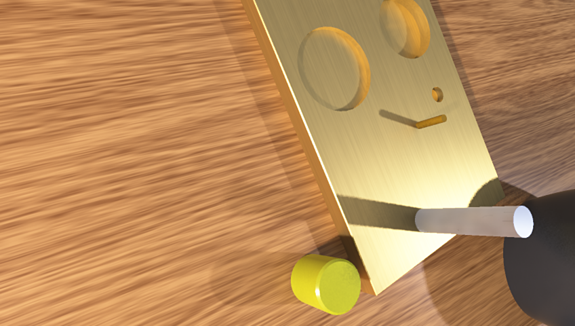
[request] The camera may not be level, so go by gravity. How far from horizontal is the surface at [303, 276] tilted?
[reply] Roughly 90 degrees
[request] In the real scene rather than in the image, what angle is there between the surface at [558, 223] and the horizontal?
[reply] Roughly 85 degrees
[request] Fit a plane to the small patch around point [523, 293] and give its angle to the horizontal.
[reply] Roughly 78 degrees
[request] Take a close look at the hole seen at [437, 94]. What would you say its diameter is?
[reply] Roughly 11 mm
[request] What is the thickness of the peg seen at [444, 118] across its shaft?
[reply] Roughly 5 mm
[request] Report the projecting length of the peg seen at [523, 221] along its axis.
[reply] Roughly 63 mm
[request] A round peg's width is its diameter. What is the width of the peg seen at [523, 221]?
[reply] Roughly 15 mm
